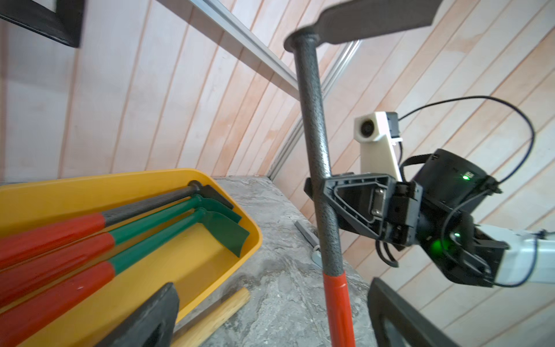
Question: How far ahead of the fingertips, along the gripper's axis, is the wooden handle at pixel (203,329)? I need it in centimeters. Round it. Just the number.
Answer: 9

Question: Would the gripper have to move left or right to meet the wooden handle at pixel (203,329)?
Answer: left

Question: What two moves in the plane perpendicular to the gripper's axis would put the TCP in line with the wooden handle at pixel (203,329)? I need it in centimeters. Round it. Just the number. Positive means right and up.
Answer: [-10, -22]

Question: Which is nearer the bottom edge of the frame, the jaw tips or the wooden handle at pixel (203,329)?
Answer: the wooden handle at pixel (203,329)

